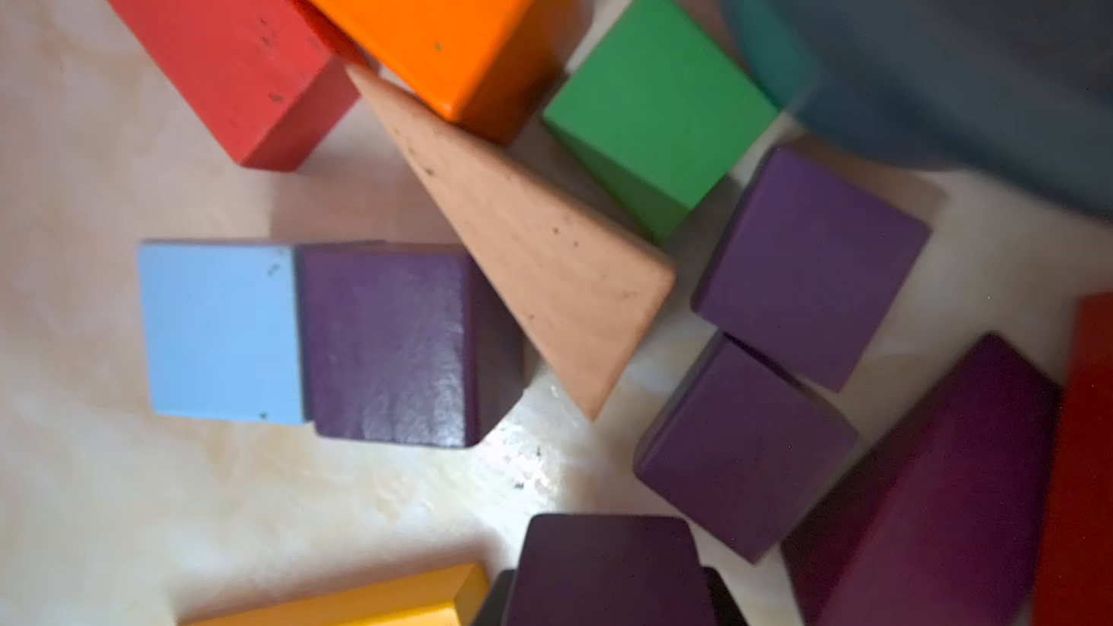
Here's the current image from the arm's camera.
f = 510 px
Q: After mirroring the image left-to-right, which would appear higher, the purple brick at (818, 252) or the purple cube at (747, 443)?
A: The purple brick
Q: If you pan a magnifier downward starting at the photo's top edge, which of the purple cube at (747, 443) or the purple brick at (818, 252) does it pass over first?
A: The purple brick
